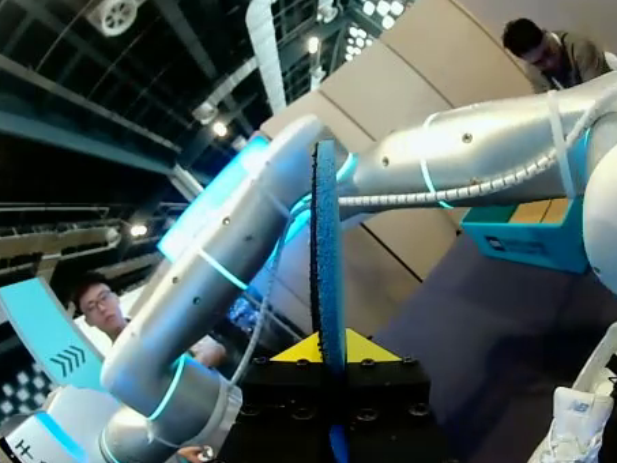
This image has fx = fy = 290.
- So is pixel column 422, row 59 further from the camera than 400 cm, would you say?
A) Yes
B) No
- B) No
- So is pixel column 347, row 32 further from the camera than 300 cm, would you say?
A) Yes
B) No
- A) Yes
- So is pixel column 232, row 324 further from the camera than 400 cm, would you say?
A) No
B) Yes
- A) No
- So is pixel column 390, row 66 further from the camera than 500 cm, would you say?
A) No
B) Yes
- A) No
